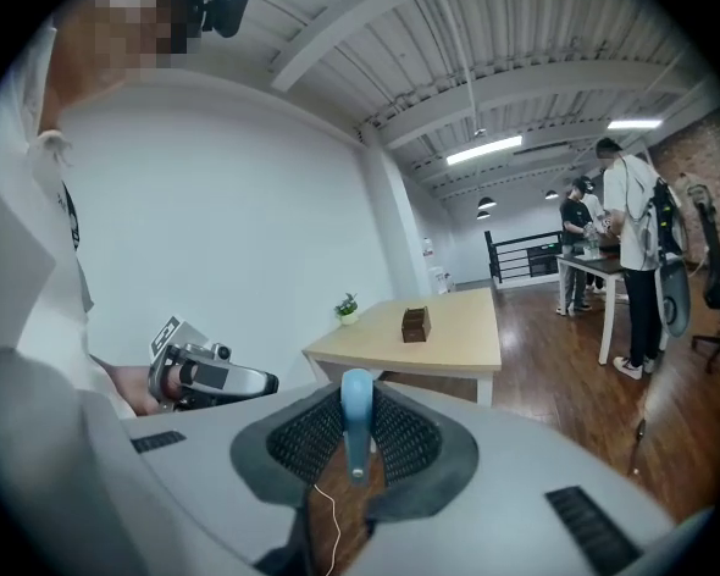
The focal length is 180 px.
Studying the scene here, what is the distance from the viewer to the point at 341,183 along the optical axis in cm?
159.0

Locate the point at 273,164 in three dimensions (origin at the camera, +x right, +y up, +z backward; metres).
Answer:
(-0.574, 0.832, -1.048)

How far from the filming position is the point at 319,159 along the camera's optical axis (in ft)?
4.600

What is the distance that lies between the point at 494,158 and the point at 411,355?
462.4 centimetres

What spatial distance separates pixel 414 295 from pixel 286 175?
5.598 feet

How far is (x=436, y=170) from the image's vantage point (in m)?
3.204

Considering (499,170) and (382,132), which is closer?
(382,132)

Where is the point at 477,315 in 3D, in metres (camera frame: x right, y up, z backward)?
(0.572, -0.132, -0.811)

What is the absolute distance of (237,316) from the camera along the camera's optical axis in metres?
0.801

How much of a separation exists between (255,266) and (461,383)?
1.676m

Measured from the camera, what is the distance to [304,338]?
108.9cm

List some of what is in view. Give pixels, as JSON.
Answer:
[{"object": "utility knife", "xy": [358, 420]}]

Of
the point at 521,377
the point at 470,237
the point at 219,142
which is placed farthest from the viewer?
the point at 470,237

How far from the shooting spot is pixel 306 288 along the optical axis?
1.164 metres

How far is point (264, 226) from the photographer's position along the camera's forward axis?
3.194ft

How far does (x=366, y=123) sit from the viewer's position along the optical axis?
1835 millimetres

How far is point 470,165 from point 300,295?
4.528 m

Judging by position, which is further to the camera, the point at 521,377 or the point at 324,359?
the point at 521,377
